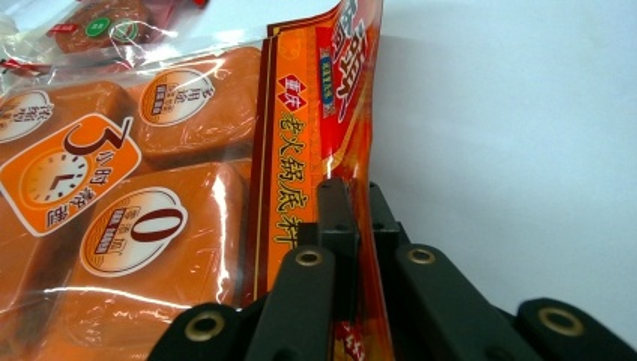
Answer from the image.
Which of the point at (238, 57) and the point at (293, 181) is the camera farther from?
The point at (238, 57).
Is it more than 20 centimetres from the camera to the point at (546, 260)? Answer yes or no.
No.
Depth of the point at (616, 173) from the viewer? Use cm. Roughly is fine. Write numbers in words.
Eleven centimetres.
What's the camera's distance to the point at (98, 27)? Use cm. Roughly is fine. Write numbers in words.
Twenty-one centimetres.
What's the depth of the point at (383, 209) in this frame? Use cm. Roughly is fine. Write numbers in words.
Nine centimetres.
